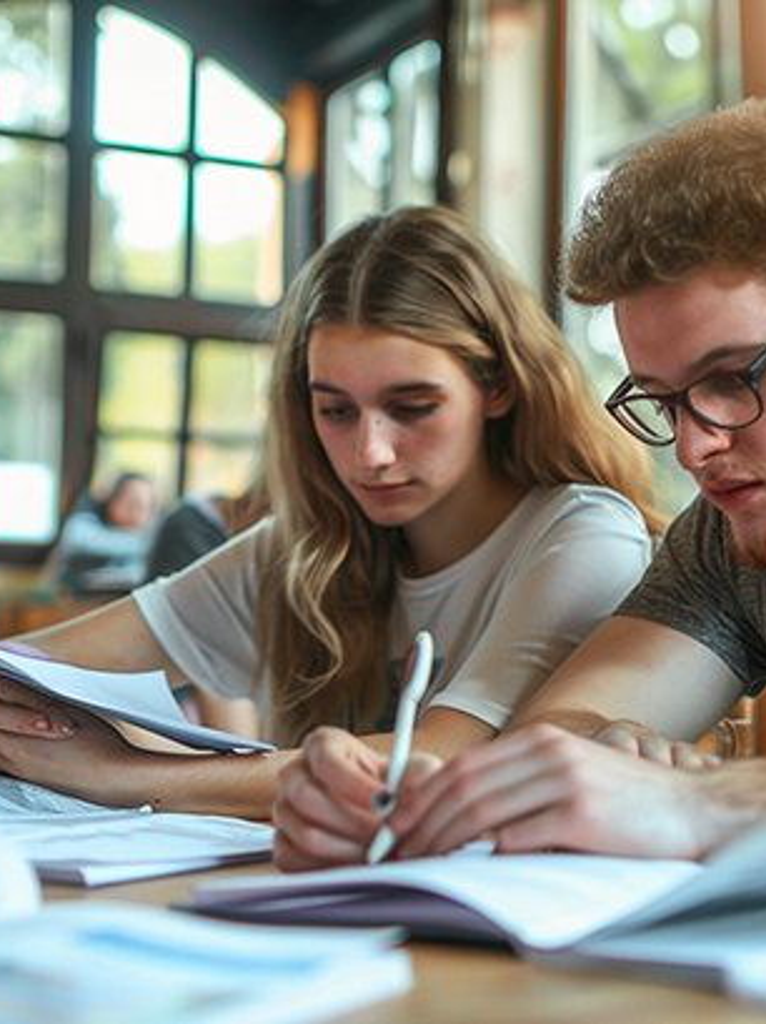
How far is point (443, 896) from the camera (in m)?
0.626
